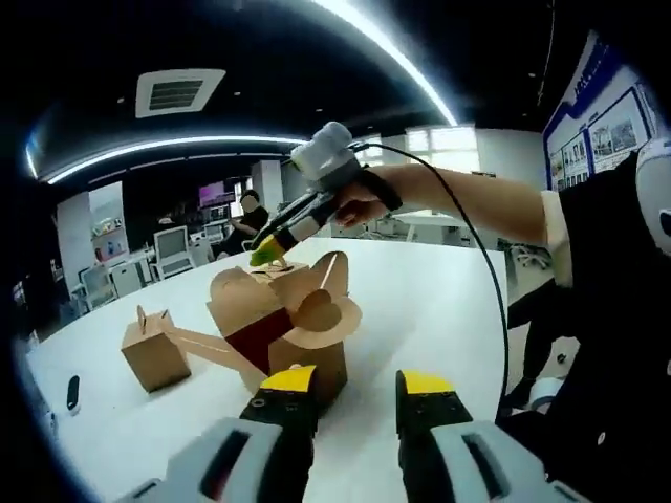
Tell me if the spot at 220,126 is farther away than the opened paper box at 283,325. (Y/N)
Y
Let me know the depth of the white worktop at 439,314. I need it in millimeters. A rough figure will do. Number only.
376
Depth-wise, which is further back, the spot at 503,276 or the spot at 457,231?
spot at 457,231
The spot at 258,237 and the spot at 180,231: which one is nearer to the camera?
spot at 258,237
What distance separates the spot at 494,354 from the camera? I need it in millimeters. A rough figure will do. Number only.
250
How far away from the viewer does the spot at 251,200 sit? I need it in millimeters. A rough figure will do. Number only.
2446
